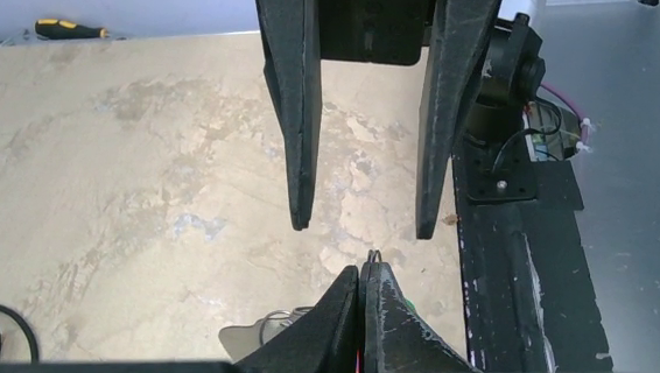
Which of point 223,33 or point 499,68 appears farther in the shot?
point 223,33

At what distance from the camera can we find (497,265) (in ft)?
1.455

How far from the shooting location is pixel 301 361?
3.12 inches

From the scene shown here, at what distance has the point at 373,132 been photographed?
0.587 m

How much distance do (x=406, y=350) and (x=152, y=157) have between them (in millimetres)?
579

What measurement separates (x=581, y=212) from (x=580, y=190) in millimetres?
28

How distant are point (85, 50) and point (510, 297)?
2.305 ft

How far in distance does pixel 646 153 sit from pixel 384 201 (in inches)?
11.18

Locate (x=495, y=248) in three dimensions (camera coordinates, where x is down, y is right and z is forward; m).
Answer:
(0.059, 0.155, 0.455)

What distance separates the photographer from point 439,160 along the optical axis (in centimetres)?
14.0

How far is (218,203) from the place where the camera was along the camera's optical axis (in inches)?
21.74

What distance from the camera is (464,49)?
0.136 meters

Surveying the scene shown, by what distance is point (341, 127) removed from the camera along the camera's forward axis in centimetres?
59.9

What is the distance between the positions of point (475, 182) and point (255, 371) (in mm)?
456

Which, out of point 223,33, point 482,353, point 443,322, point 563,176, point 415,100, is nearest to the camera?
point 482,353

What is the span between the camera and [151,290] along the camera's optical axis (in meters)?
0.496

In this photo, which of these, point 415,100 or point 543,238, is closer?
point 543,238

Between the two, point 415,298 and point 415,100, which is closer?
point 415,298

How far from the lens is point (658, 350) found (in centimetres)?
36.7

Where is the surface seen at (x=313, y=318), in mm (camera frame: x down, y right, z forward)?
(26, -3, 101)

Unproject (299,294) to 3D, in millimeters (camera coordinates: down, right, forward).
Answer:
(99, -27, 465)

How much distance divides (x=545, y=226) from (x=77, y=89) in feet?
2.083

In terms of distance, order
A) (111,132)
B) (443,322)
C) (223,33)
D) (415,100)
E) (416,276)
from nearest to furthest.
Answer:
(443,322), (416,276), (415,100), (111,132), (223,33)
